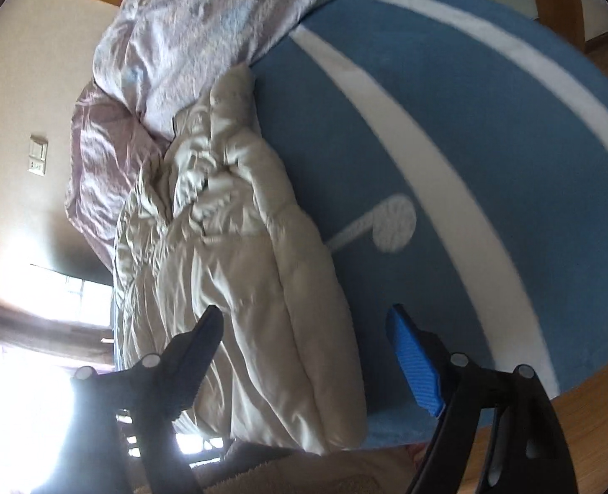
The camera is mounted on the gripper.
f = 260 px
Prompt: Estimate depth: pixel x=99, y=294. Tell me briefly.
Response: In this image, the depth of pixel x=99, y=294 is roughly 250.8 centimetres.

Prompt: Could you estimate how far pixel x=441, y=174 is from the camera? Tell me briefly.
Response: Pixel x=441, y=174 sits 13.7 centimetres from the camera.

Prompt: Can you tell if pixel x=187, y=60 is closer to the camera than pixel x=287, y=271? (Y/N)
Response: N

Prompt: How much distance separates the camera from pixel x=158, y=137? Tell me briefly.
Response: Along the camera's viewing axis, pixel x=158, y=137 is 48.4 centimetres out.

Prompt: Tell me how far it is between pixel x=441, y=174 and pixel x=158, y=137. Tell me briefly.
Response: distance from pixel x=441, y=174 to pixel x=158, y=137 is roughly 58.0 centimetres

